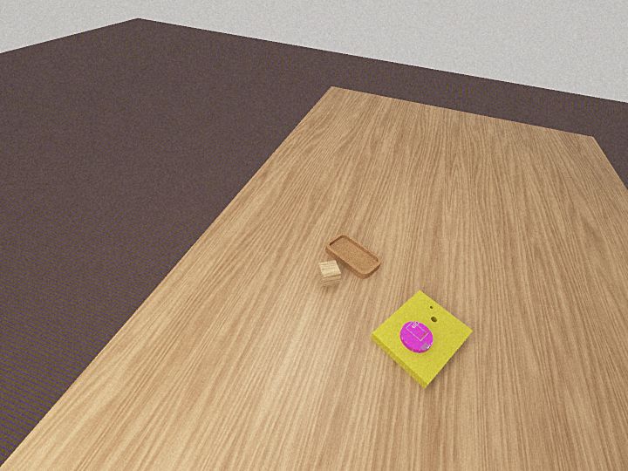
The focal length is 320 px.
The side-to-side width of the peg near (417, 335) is 5cm.
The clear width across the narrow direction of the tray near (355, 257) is 5cm.
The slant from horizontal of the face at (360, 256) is 1 degree.
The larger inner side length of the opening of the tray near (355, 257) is 9cm.
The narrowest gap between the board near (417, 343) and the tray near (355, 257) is 8cm.
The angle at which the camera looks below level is 44 degrees.
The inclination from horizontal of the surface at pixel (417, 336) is 0 degrees.
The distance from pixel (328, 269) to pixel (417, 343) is 18cm.
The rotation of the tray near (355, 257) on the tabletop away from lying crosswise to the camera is 45 degrees.
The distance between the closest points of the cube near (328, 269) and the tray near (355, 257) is 2cm.
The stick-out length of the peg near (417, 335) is 1cm.
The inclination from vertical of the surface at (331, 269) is 89 degrees.
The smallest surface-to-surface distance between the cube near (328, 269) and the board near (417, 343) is 10cm.
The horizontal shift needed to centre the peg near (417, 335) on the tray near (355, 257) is 19cm.
